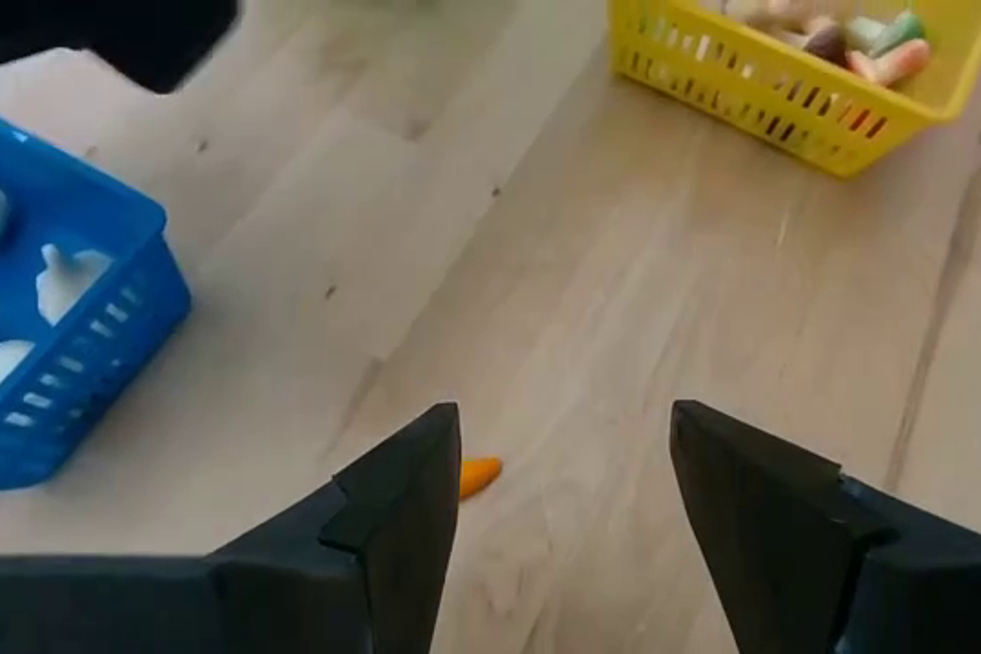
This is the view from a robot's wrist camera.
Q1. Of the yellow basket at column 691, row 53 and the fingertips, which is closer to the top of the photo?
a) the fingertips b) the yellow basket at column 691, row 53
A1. b) the yellow basket at column 691, row 53

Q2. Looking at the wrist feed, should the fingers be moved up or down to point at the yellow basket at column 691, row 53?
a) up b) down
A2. a) up

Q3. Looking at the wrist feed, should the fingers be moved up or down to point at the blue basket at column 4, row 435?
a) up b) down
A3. b) down

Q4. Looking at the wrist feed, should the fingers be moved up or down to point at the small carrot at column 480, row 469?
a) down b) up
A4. a) down

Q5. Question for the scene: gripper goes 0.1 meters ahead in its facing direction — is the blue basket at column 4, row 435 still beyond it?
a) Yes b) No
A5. b) No

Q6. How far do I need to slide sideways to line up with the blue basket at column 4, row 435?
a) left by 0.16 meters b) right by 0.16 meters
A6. a) left by 0.16 meters

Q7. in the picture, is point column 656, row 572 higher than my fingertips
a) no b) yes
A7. a) no

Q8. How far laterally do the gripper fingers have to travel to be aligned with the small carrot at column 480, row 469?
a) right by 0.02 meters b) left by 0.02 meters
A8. b) left by 0.02 meters

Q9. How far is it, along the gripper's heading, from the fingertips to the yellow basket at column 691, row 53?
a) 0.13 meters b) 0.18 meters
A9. b) 0.18 meters

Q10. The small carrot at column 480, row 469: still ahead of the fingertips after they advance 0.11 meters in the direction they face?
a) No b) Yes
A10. a) No

